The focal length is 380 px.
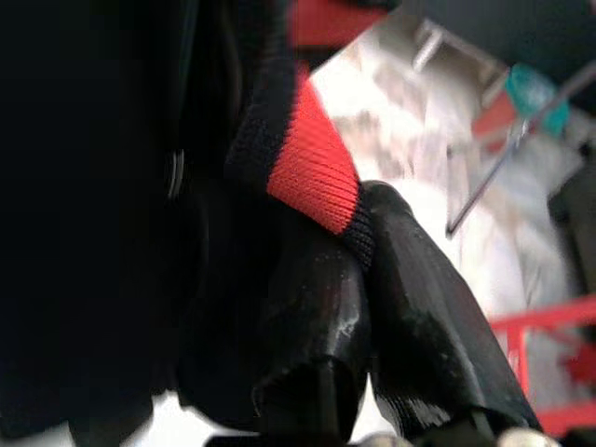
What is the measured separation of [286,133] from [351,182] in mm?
13

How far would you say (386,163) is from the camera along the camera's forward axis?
1192 mm

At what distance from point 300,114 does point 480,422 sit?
0.057 m

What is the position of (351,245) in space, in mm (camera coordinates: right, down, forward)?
(9, 4, 62)

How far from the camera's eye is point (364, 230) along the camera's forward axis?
0.062m

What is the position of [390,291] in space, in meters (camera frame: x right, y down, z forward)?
(0.014, 0.011, 0.057)

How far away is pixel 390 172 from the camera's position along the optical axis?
46.37 inches

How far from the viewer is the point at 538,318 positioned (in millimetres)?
887

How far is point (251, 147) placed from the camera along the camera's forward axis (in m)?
0.060

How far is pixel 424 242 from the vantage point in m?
0.063

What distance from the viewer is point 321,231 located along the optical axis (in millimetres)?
62

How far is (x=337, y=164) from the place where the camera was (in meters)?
0.060

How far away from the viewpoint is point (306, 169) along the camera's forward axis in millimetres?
59

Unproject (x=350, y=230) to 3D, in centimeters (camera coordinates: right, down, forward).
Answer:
(0.8, 0.2, 6.2)
